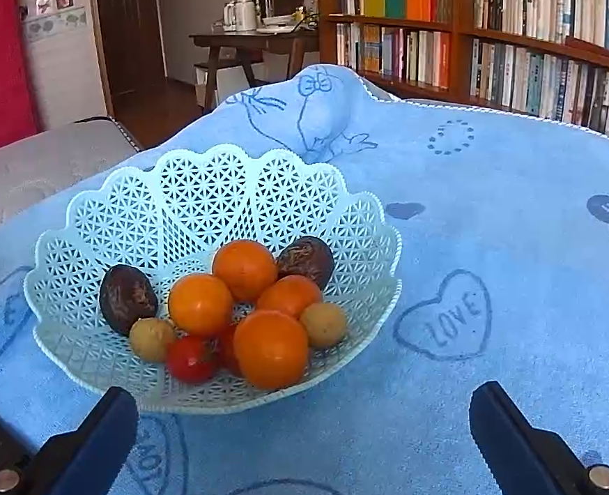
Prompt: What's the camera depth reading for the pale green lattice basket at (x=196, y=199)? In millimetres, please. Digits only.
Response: 315

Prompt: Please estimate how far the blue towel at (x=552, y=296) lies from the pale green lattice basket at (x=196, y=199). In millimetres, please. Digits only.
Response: 265

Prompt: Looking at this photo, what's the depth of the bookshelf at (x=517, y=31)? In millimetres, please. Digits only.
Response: 1129

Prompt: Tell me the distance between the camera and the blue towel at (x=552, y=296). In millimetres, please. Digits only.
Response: 256

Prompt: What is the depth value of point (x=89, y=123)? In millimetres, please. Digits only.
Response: 2138

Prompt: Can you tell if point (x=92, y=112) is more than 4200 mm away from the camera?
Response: No.

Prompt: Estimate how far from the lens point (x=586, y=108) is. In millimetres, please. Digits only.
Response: 1024

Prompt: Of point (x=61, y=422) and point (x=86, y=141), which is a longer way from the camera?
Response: point (x=86, y=141)

